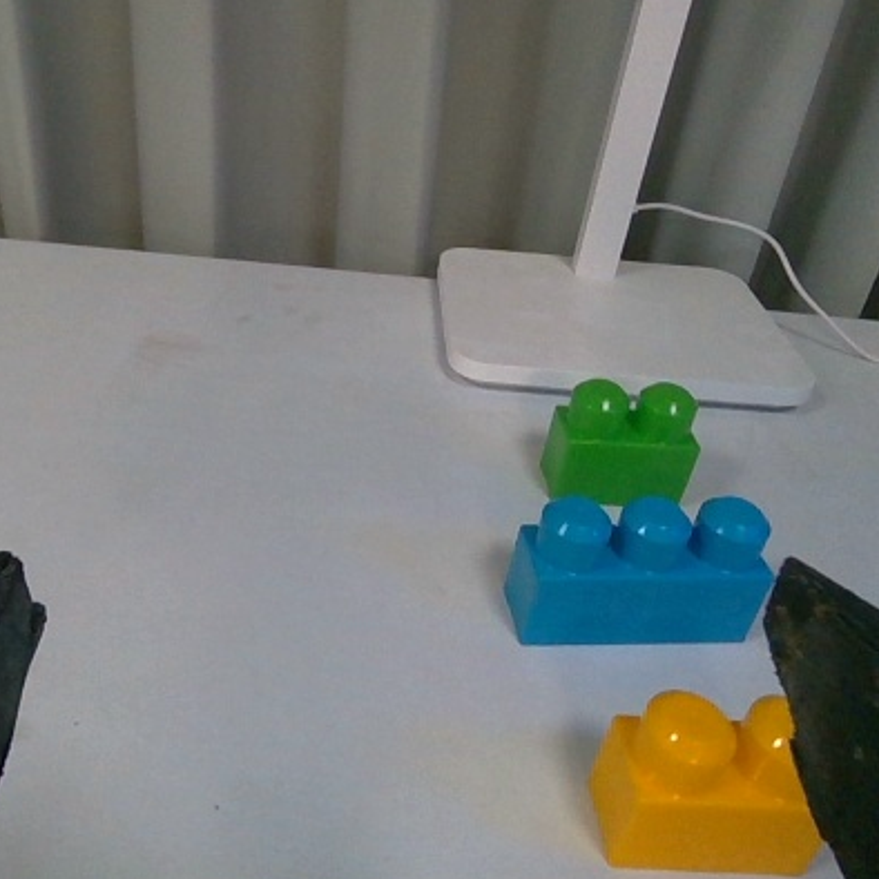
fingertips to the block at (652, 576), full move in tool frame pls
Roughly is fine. right 12 centimetres / down 15 centimetres / forward 18 centimetres
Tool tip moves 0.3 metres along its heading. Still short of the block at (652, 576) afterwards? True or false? false
